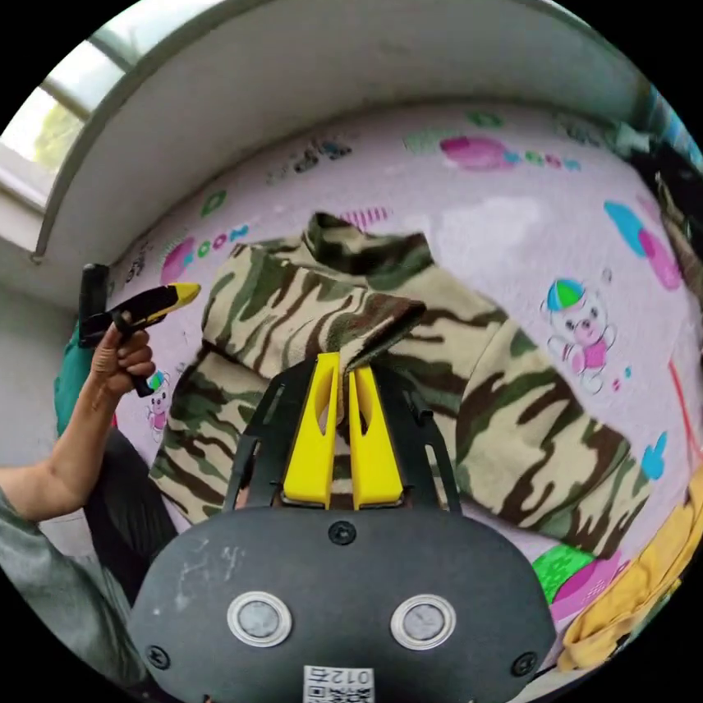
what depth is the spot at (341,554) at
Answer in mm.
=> roughly 39mm
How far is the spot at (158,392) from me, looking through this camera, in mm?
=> roughly 438mm
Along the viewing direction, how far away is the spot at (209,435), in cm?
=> roughly 35.6cm
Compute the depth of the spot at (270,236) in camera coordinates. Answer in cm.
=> roughly 43.0cm
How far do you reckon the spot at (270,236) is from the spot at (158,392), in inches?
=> roughly 18.0in
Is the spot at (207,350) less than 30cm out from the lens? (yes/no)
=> no
